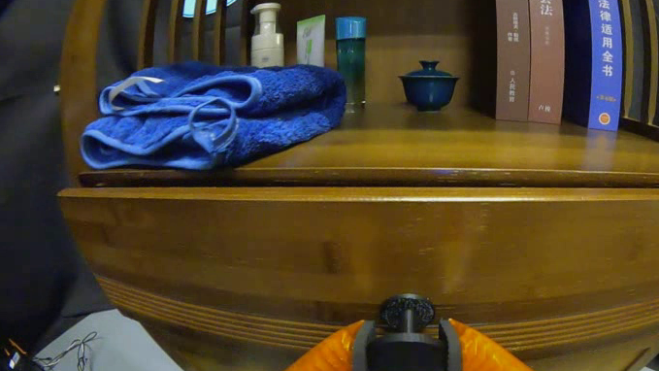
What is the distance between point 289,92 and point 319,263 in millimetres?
126

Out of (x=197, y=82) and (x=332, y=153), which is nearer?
(x=332, y=153)

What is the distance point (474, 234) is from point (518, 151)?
80 mm

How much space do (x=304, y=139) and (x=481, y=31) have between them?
37.0 centimetres

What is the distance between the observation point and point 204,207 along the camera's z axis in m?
0.143

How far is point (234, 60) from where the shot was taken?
457 mm

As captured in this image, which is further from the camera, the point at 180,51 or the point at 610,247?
the point at 180,51

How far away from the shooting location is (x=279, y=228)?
5.38 inches

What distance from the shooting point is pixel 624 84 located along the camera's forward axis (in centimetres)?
23.1

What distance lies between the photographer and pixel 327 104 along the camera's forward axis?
0.862 feet

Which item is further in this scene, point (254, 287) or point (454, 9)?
point (454, 9)

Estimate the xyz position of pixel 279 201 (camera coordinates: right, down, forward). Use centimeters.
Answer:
(-2.1, 0.7, 13.2)

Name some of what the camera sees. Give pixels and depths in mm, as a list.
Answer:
- folded blue towel [214,115]: 171 mm
- drawer [404,254]: 126 mm
- countertop [461,154]: 156 mm
- lidded cup [429,84]: 331 mm

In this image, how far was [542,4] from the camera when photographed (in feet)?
0.731

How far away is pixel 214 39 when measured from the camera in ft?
1.276

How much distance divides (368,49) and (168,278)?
0.432 metres

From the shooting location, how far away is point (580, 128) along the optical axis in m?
0.238

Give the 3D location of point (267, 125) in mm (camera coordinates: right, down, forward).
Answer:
(-38, -40, 186)
